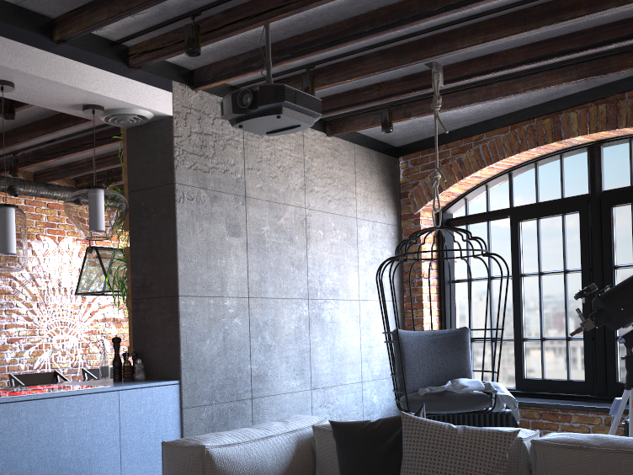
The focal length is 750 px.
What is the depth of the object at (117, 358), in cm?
456.7
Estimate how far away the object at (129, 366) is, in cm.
451.5
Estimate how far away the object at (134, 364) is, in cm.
459.5
